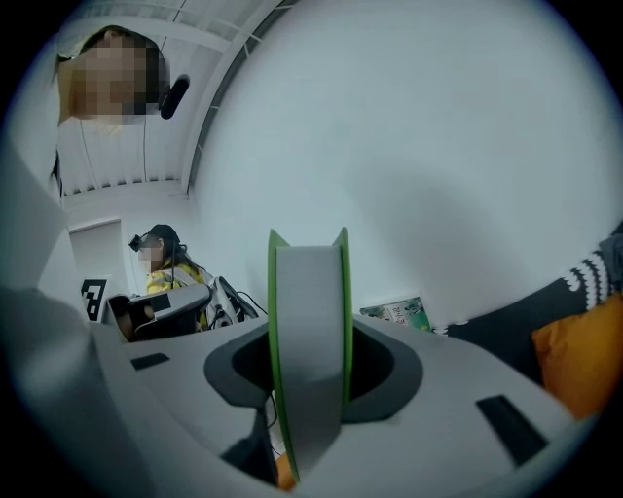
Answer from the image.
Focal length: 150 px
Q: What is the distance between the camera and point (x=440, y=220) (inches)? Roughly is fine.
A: ~13 in.
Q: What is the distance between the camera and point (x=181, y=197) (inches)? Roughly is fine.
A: ~65 in.
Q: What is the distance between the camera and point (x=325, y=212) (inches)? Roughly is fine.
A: ~22 in.
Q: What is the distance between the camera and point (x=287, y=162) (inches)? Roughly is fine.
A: ~24 in.
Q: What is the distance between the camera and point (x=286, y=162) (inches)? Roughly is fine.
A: ~24 in.
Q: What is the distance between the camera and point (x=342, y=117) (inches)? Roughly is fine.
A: ~17 in.
